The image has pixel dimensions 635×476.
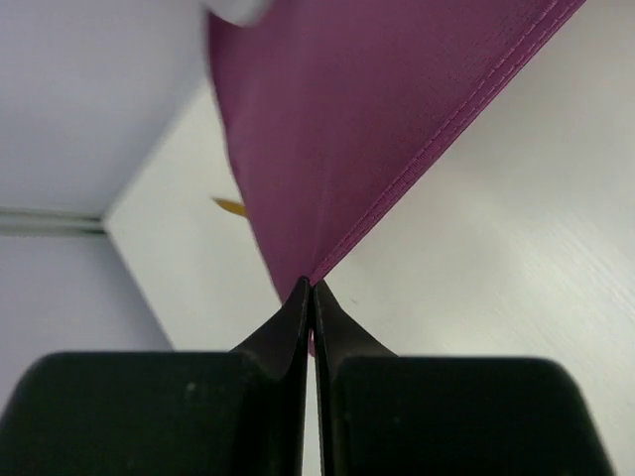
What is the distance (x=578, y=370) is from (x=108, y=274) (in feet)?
2.04

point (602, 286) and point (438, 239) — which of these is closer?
point (602, 286)

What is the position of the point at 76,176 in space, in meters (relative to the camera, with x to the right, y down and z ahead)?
(-0.336, -0.089, 0.537)

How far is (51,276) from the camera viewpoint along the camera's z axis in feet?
1.74

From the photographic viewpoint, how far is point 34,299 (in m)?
0.49

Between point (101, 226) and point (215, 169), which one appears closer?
point (215, 169)

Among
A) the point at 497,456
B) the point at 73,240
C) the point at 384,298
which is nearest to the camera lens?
the point at 497,456

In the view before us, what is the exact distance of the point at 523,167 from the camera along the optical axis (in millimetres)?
374

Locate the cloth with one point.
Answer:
(377,108)

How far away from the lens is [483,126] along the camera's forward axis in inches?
15.43

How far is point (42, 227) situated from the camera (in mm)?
556

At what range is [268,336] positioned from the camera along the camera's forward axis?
91mm

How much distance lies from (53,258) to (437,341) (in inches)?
20.84

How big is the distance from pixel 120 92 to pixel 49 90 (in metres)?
0.08

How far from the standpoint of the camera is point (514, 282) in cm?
37.3

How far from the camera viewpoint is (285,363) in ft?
0.24

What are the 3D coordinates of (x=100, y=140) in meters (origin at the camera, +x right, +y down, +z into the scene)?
(-0.291, -0.133, 0.515)
